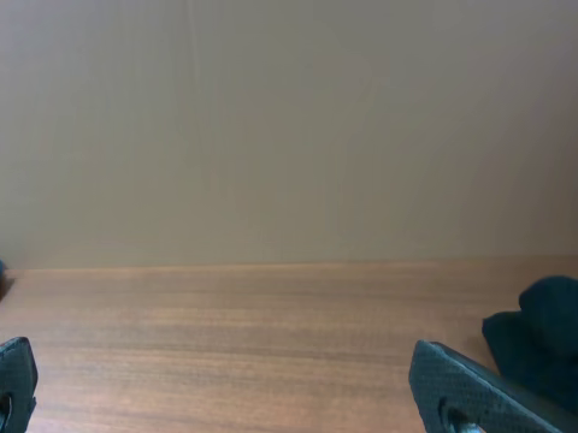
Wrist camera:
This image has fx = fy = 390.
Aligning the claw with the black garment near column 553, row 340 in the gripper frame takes 263 millimeters to the right and 155 millimeters down.
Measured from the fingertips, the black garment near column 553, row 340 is 353 millimeters away.
